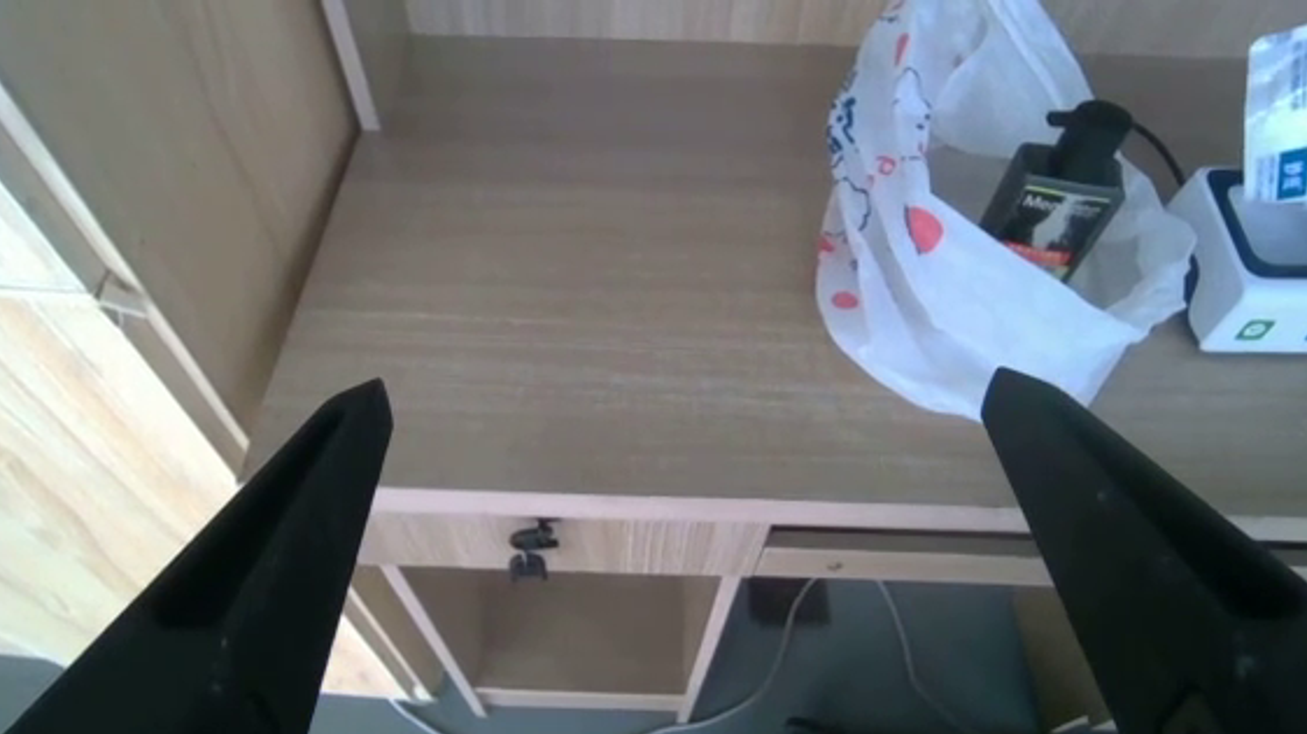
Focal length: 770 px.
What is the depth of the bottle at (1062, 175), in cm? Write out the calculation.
Physical span ≈ 6.7 cm
Endpoints: (1018, 147), (1116, 210)
Span in pixels = √((1116 - 1018)² + (210 - 147)²) = 117 px
Distance = focal length × physical span / span in pixels = 770 × 6.7 / 117 = 44.1 cm
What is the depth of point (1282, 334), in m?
0.478
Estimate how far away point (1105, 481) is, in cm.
9.7
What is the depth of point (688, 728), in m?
1.030
